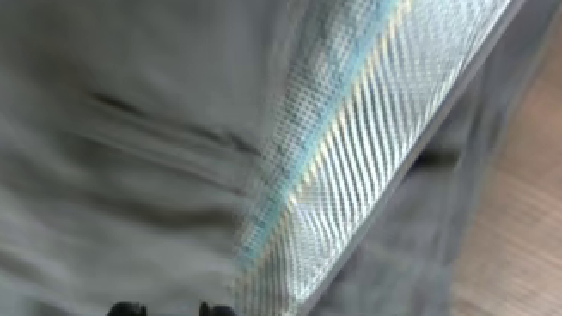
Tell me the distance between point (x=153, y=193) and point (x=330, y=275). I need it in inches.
roughly 2.6 inches
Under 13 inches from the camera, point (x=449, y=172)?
yes
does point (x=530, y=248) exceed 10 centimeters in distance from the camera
yes
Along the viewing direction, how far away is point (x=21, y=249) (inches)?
The camera is 8.6 inches from point (x=21, y=249).
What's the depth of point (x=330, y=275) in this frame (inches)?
Close to 7.3 inches.
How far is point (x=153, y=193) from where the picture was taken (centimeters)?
19.3 centimeters from the camera.
